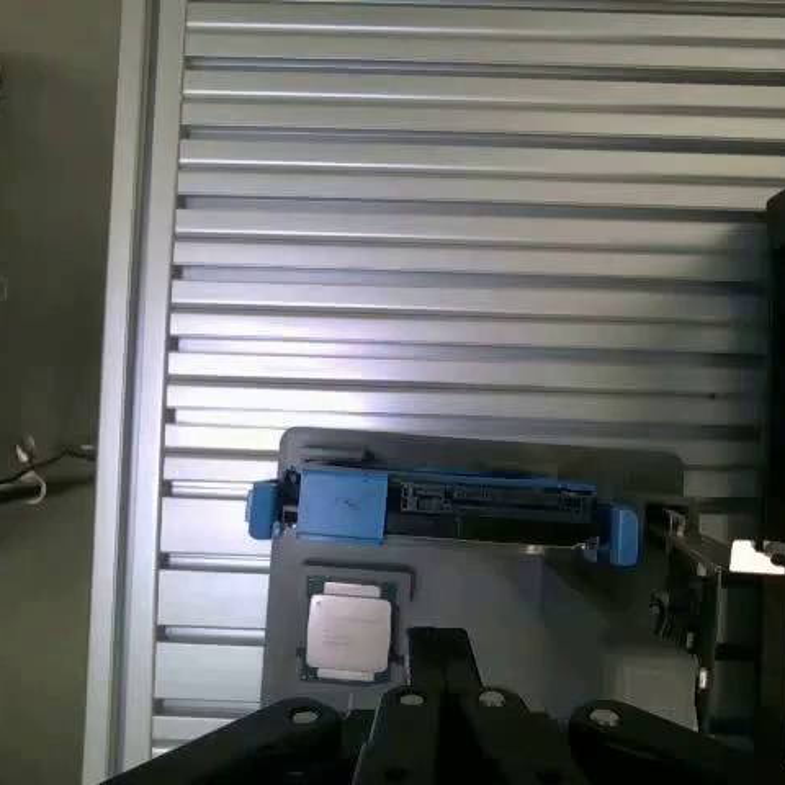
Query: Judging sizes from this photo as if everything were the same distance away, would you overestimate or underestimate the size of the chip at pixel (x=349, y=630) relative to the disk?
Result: Underestimate
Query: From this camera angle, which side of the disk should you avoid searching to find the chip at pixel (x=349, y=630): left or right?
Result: Right
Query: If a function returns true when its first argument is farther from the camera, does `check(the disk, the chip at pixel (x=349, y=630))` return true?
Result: No
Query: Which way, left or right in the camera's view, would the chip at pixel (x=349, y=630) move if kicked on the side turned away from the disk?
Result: Right
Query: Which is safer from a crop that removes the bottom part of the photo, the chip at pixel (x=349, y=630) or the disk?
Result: The disk
